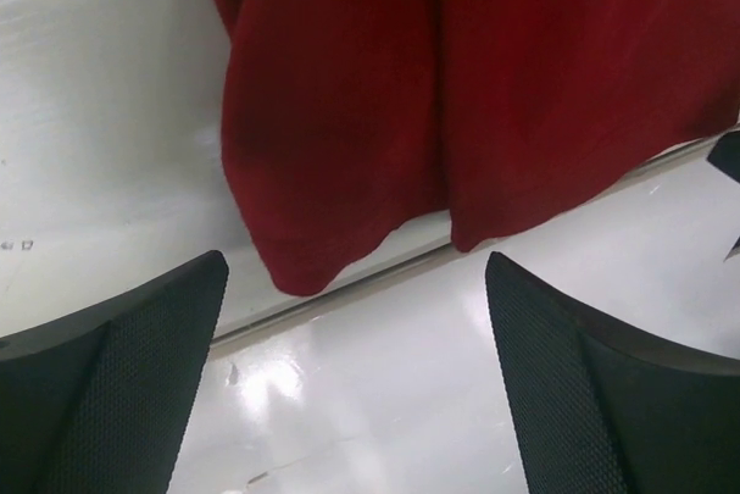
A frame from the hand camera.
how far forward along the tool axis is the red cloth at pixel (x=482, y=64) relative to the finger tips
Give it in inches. 1.7
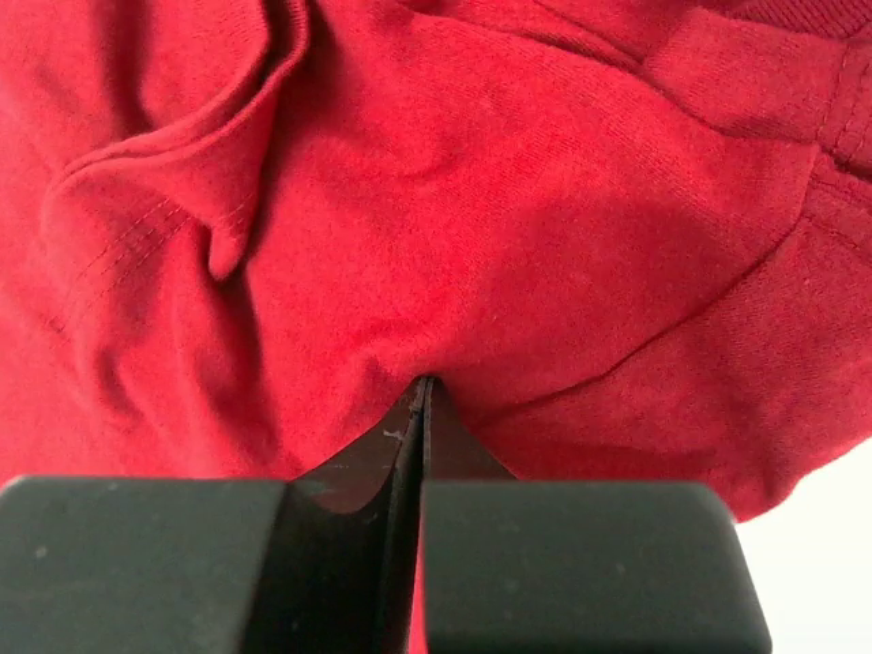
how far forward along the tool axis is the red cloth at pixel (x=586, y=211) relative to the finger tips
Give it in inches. 0.6
